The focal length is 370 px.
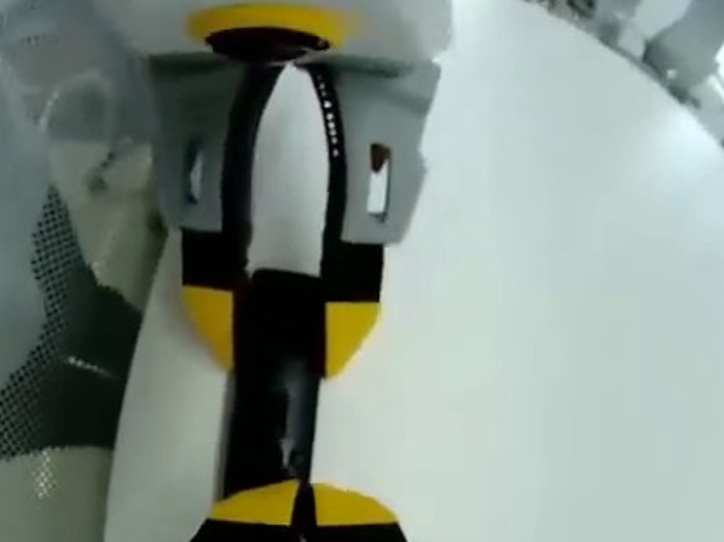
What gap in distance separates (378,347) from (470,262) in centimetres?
8.0

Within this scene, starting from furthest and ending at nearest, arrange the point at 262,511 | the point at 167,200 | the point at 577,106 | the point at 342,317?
1. the point at 577,106
2. the point at 342,317
3. the point at 167,200
4. the point at 262,511

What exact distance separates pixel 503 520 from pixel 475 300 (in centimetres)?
12.9

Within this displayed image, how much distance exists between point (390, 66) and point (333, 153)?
0.115 ft

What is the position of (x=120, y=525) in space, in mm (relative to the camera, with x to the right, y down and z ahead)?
(-113, 124, 117)

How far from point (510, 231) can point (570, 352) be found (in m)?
0.089

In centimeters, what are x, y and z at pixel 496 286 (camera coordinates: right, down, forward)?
(8.3, 0.8, 21.4)

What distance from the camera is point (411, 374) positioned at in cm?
18.3

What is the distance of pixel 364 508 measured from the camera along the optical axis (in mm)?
83

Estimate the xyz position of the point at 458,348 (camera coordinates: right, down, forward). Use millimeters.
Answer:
(54, 41, 193)

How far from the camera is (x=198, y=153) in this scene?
4.47 inches

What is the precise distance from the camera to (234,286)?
0.136 metres

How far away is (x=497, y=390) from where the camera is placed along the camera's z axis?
0.189 meters

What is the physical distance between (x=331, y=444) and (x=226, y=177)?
5.03 inches

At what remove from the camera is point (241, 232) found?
0.448ft

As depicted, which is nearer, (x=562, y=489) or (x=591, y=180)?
(x=562, y=489)

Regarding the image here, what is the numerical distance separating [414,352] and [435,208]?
9.3 cm

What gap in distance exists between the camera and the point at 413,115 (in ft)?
0.358

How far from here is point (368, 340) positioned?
7.28 inches

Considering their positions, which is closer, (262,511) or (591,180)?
(262,511)

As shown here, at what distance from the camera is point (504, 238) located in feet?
0.758

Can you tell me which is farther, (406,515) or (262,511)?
(406,515)

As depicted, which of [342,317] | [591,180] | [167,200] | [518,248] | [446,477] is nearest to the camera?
[167,200]
